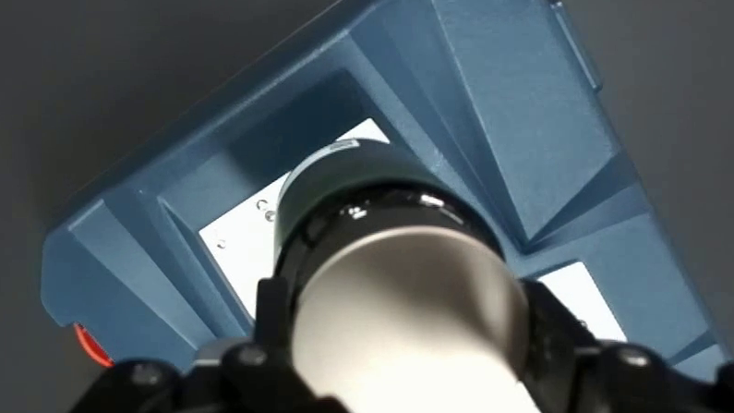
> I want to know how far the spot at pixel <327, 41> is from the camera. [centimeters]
30 cm
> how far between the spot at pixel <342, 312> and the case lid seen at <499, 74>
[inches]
7 in
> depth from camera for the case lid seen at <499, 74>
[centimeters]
31 cm
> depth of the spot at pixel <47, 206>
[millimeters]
395 mm
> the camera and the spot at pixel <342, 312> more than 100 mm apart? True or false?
true
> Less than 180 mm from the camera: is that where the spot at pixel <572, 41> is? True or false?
false
